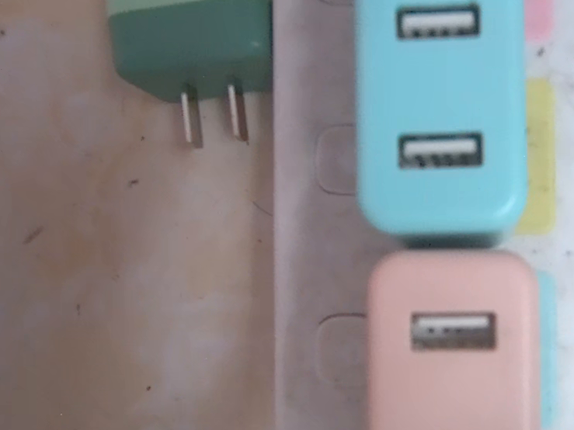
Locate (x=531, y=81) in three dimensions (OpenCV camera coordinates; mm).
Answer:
(56, -29, 113)

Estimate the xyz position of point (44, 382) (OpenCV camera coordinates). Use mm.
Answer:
(-68, 48, 182)

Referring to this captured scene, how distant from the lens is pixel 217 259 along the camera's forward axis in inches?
6.58

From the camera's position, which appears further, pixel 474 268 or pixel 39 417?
pixel 39 417

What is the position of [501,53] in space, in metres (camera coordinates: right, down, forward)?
(0.031, -0.022, 0.073)

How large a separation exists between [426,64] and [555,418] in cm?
8.1

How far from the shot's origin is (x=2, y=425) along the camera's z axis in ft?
0.610

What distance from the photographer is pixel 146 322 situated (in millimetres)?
173

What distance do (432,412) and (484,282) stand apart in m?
0.019

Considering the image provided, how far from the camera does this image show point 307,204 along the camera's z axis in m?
0.128

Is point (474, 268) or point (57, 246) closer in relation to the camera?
point (474, 268)

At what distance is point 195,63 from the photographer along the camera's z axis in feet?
0.488

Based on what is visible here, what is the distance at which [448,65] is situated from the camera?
75mm

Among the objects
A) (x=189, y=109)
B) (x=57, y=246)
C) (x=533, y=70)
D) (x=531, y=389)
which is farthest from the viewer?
(x=57, y=246)

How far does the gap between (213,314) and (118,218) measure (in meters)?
0.040

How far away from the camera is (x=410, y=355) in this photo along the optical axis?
0.239 feet

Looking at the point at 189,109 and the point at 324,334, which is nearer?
the point at 324,334

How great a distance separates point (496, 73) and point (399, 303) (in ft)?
0.113

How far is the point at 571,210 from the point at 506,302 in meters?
0.053

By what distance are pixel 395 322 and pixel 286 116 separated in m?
0.069

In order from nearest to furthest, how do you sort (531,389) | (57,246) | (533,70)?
(531,389) < (533,70) < (57,246)

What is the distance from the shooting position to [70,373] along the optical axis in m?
0.180

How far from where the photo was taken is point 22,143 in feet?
0.622
